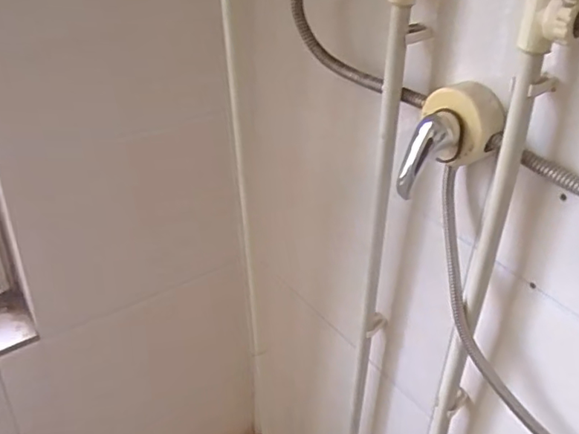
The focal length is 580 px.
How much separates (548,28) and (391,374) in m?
0.58

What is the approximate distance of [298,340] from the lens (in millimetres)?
1041

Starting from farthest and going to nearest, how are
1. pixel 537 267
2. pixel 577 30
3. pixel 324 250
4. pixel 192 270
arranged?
1. pixel 192 270
2. pixel 324 250
3. pixel 537 267
4. pixel 577 30

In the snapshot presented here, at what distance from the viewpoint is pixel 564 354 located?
574 millimetres

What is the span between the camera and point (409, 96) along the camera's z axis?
609 millimetres

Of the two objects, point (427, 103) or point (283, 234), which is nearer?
point (427, 103)

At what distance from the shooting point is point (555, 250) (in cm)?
55.5

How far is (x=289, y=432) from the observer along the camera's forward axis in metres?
1.10

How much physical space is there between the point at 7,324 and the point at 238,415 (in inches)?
20.35

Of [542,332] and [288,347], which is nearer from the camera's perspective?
[542,332]

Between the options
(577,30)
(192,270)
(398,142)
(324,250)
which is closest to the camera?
(577,30)

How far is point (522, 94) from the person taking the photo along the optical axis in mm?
472

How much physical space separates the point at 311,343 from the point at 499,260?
486 millimetres

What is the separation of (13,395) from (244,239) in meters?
0.40

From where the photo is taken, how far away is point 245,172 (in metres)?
1.00

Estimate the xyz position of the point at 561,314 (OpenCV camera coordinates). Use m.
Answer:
(0.276, 0.100, 0.561)

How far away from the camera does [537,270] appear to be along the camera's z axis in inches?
22.57

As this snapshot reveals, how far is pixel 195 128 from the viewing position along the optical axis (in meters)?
0.93

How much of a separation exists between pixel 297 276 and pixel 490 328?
1.349 feet

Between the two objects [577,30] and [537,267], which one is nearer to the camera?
[577,30]

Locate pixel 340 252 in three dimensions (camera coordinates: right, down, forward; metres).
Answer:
(0.079, 0.053, 0.883)

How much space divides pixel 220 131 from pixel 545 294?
0.57 metres

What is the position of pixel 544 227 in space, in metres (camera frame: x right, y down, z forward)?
(0.257, 0.012, 0.555)
